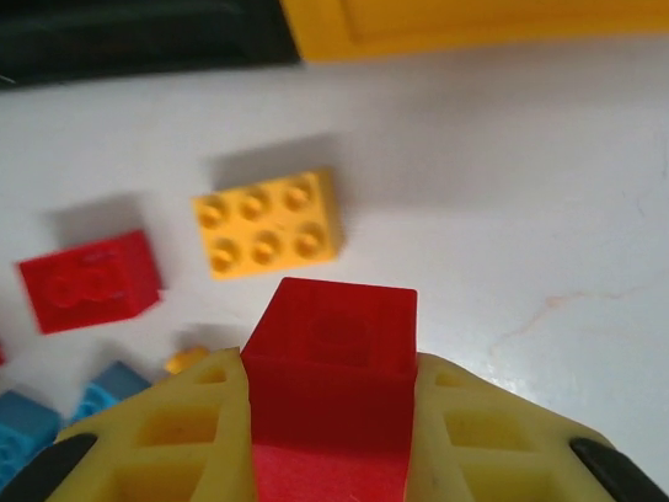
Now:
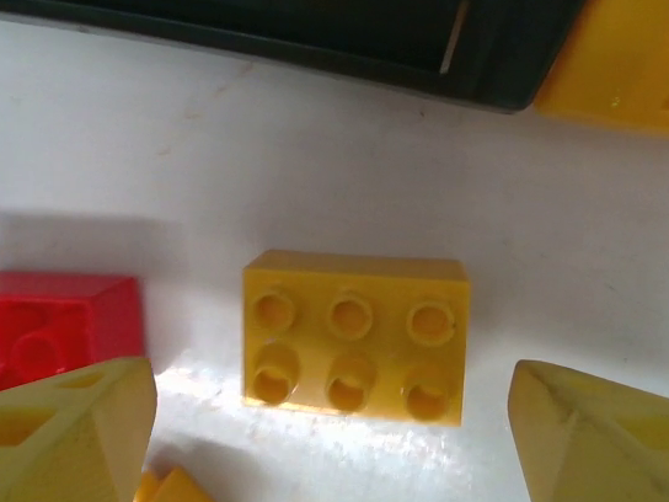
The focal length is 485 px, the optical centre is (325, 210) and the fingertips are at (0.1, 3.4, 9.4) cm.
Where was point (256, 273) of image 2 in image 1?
[198, 199]
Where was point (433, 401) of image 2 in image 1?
[313, 247]
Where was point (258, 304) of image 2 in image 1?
[203, 216]
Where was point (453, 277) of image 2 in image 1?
[304, 173]
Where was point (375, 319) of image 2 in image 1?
[267, 207]
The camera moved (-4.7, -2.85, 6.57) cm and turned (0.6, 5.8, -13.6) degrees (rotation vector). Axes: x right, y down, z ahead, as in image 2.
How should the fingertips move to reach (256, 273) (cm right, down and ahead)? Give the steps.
Match in image 1: (198, 199)
Lens distortion: small
Corrected for the turn = (198, 199) rotated by (-0.6, -5.8, 13.6) degrees = (150, 167)
Disparity in x = 150 - 256 = -106 px
Pixels from centre = 150 - 325 = -175 px
Depth = (focal length * move right - pixels from centre * move ahead) / disparity = (485 * (-4.7) - (-175) * 6.57) / (-106) = (-2279.5 - (-1149.75)) / (-106) = -1129.75 / (-106) = 10.7 cm
Right of the camera = (x - centre x) * depth / focal length = (256 - 325) * 10.7 / 485 = -1.5 cm
Down from the camera = (y - centre y) * depth / focal length = (273 - 210) * 10.7 / 485 = 1.4 cm
From the fingertips = (right, down, depth) - fingertips = (-1.5, 1.4, 10.7) - (0.1, 3.4, 9.4) = (-1.6, -2.0, 1.3) cm
Between the fingers? no
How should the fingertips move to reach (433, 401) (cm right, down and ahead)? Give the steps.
Match in image 1: (313, 247)
Lens distortion: small
Corrected for the turn = (313, 247) rotated by (-0.6, -5.8, 13.6) degrees = (255, 243)
Disparity in x = 255 - 433 = -178 px
Pixels from centre = 255 - 325 = -70 px
Depth = (focal length * move right - pixels from centre * move ahead) / disparity = (485 * (-4.7) - (-70) * 6.57) / (-178) = (-2279.5 - (-459.9)) / (-178) = -1819.6 / (-178) = 10.2 cm
Right of the camera = (x - centre x) * depth / focal length = (433 - 325) * 10.2 / 485 = 2.3 cm
Down from the camera = (y - centre y) * depth / focal length = (401 - 210) * 10.2 / 485 = 4.0 cm
From the fingertips = (right, down, depth) - fingertips = (2.3, 4.0, 10.2) - (0.1, 3.4, 9.4) = (2.2, 0.6, 0.8) cm
Between the fingers? maybe
